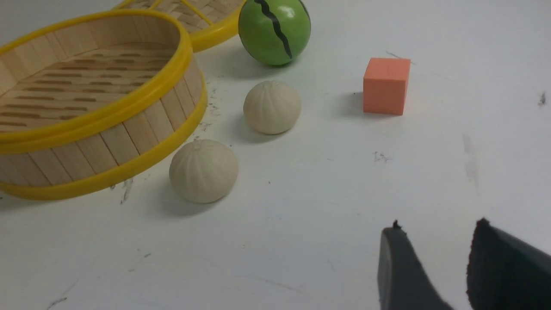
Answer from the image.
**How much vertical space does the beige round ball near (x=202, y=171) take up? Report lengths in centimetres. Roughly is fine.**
~4cm

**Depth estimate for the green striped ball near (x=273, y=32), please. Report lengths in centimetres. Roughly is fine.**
~38cm

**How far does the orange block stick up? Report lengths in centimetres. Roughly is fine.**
~4cm

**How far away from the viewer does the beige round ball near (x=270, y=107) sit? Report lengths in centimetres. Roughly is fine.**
~32cm

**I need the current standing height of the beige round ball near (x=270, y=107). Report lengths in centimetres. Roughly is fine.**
~4cm

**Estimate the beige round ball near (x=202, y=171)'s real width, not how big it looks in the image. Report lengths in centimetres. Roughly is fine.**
~5cm

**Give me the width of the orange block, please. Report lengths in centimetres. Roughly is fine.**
~3cm

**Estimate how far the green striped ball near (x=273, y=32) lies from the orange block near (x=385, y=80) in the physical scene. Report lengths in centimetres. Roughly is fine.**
~13cm

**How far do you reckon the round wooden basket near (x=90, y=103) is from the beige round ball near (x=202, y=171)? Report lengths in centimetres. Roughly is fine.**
~17cm

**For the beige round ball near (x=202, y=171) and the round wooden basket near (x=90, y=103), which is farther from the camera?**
the round wooden basket

